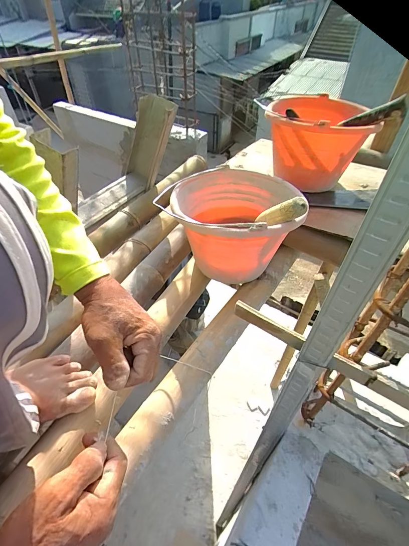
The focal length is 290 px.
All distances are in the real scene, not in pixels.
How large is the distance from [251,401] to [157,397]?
1972 millimetres

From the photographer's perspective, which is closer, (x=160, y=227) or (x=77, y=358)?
(x=77, y=358)

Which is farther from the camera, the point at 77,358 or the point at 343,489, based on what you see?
the point at 343,489

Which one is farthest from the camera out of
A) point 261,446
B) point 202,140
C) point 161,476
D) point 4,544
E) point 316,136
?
point 161,476

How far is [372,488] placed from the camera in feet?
1.660

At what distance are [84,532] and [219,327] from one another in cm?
35.0

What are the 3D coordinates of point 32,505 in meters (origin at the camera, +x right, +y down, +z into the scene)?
(-0.123, 0.165, 0.207)

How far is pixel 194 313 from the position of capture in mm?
1692

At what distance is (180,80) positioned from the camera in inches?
58.76

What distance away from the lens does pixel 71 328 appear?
53.5cm

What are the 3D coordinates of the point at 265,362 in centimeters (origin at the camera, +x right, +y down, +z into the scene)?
(49.2, 71.9, 233.9)

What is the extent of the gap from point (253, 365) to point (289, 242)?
189.3 cm

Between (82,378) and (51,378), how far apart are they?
44mm

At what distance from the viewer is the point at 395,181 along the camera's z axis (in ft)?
0.650

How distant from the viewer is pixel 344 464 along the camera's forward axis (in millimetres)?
518

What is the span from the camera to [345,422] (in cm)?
54.0

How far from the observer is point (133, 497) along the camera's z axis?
5.911 feet

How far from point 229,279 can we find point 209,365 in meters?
0.181

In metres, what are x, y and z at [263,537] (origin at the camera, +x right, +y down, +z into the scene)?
(0.090, 0.400, 0.438)

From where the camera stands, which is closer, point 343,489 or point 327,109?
point 343,489

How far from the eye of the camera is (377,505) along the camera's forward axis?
0.532 meters

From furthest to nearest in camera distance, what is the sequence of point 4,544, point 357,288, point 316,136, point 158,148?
point 158,148
point 316,136
point 357,288
point 4,544

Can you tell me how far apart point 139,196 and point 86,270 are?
55.3 centimetres
